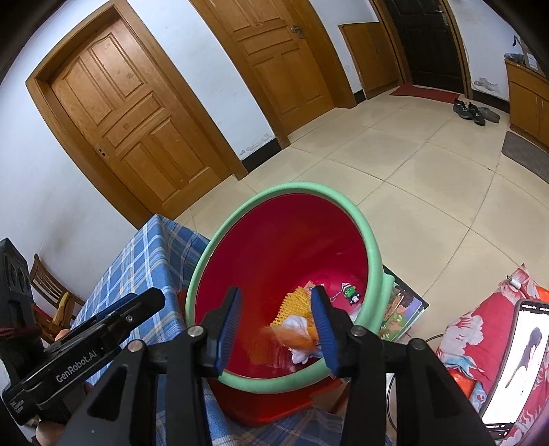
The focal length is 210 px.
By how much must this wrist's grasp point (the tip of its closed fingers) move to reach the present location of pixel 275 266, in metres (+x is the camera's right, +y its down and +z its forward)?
(-0.001, 0.014, 0.249)

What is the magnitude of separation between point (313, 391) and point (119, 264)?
0.49 m

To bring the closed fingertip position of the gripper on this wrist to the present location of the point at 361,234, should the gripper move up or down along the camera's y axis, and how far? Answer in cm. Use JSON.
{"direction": "up", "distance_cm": 4.1}

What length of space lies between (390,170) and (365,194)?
0.781 feet

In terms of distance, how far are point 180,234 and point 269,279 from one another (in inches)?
9.99

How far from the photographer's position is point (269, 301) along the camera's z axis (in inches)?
15.61

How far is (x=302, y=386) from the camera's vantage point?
0.476 ft

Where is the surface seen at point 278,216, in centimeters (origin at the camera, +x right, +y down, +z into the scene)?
(0.4, -3.3, 31.1)

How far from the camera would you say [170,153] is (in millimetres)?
1469

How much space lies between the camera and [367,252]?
17.7 cm

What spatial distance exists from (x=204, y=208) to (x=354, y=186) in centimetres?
115.4

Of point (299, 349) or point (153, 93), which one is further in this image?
point (153, 93)

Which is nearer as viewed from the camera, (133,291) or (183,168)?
(133,291)

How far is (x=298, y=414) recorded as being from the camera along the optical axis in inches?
8.93

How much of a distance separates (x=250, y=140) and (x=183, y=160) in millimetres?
590

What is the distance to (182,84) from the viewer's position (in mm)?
1049

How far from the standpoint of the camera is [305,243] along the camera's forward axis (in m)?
0.35

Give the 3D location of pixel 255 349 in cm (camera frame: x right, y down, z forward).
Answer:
(-3.4, 18.7, 31.9)

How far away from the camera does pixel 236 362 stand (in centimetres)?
23.8

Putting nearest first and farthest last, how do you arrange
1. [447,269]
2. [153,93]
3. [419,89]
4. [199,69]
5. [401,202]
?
1. [447,269]
2. [401,202]
3. [199,69]
4. [153,93]
5. [419,89]

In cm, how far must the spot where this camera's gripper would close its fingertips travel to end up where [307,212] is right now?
17.9

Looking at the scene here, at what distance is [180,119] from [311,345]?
1731mm

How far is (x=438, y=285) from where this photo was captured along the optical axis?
54.5 cm

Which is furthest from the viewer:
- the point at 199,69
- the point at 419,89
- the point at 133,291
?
the point at 419,89

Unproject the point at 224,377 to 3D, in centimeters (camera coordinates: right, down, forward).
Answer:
(-4.8, 13.2, 16.5)

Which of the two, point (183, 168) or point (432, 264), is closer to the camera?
point (432, 264)

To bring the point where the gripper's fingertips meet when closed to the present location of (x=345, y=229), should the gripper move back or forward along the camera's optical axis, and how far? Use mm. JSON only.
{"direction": "forward", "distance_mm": 145}
